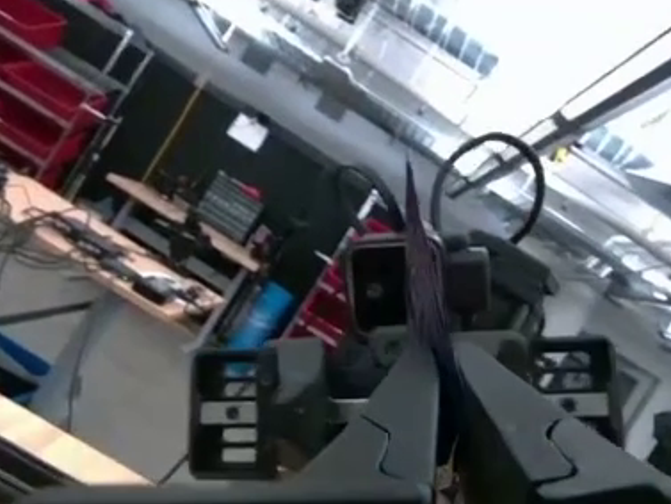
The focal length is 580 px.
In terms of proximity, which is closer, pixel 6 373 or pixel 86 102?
pixel 6 373

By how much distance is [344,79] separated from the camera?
4.627 meters

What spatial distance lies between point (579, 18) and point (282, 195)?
2373 millimetres

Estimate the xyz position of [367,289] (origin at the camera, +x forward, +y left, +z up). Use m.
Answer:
(0.268, -0.016, -0.017)

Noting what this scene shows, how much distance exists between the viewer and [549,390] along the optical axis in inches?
9.12

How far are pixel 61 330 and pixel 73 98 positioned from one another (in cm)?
183.5

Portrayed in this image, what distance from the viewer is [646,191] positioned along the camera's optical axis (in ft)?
12.723

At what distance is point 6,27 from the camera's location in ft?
13.935

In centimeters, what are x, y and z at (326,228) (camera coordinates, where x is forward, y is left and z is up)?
(426.3, 5.3, 16.7)

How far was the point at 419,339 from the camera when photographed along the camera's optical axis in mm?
103

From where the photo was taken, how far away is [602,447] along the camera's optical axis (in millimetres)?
62

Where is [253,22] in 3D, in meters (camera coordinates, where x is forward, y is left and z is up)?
(4.651, 0.625, 1.795)

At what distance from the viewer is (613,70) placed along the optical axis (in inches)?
87.59

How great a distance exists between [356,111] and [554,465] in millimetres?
4807

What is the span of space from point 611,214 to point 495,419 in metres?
4.646

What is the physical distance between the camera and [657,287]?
452.9 cm

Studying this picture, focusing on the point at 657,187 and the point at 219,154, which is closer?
the point at 657,187

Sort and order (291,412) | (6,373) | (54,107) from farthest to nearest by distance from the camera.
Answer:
(54,107)
(6,373)
(291,412)

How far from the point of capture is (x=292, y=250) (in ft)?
13.760

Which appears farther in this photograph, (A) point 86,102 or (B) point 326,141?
(B) point 326,141

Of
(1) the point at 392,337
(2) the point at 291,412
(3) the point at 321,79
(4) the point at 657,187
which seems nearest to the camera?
(2) the point at 291,412

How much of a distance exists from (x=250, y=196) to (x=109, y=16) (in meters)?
1.799

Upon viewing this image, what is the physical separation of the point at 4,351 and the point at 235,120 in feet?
8.832
